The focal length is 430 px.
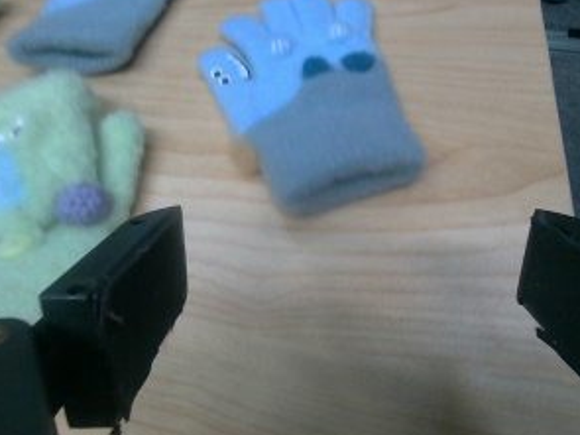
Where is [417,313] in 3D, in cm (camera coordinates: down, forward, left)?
(3.0, 13.0, -3.9)

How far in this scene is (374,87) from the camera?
16.8 cm

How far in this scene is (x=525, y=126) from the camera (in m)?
0.165

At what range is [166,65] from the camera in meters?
0.208

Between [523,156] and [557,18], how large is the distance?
4.229 feet

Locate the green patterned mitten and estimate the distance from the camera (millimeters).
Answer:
(6, 213), 143 millimeters

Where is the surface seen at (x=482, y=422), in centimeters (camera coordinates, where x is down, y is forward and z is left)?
(5.5, 11.3, -5.2)

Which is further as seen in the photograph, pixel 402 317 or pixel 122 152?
pixel 122 152

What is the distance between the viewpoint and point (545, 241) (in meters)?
0.084

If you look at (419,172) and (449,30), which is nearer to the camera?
(419,172)

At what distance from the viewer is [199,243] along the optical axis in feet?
0.501

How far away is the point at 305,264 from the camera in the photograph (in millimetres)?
143

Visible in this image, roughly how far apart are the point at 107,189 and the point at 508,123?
0.510 feet

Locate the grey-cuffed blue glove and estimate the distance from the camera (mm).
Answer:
(317, 95), 168 mm

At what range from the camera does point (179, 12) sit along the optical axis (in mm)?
233

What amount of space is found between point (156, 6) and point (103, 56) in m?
0.043

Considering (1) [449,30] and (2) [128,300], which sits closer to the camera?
(2) [128,300]

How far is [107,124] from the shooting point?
168 mm

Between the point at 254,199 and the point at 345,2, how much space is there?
0.389ft
